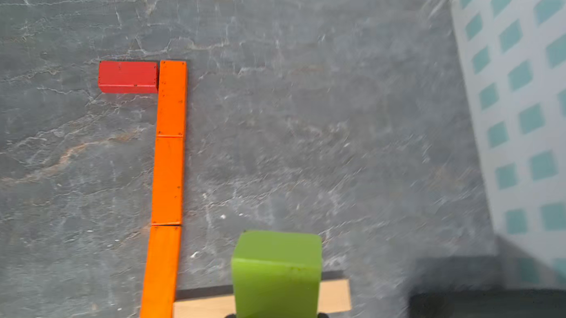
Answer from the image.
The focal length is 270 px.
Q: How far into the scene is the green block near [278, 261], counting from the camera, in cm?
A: About 7.5 cm from the camera.
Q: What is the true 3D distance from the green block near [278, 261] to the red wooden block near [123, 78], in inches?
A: About 12.7 in.
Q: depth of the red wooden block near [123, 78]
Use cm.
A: Roughly 31.3 cm.
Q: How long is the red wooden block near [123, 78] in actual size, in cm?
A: Approximately 6.4 cm.
